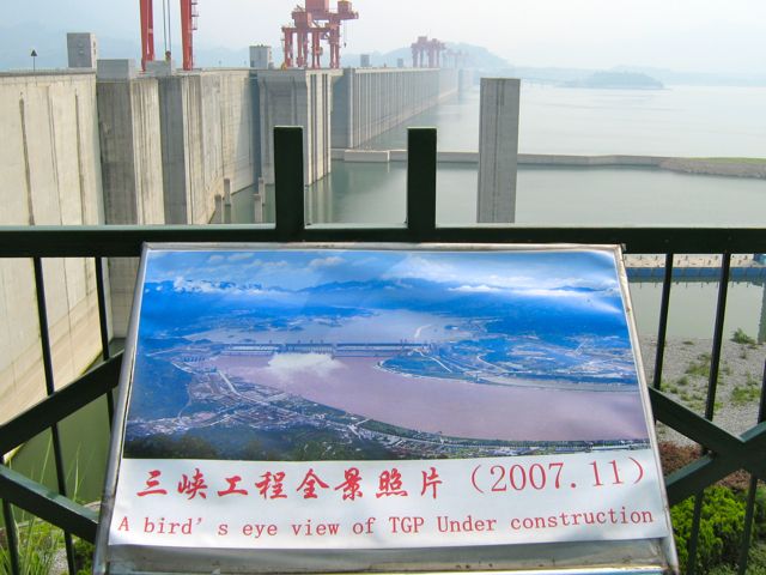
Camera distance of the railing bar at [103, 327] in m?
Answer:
About 2.45 metres.
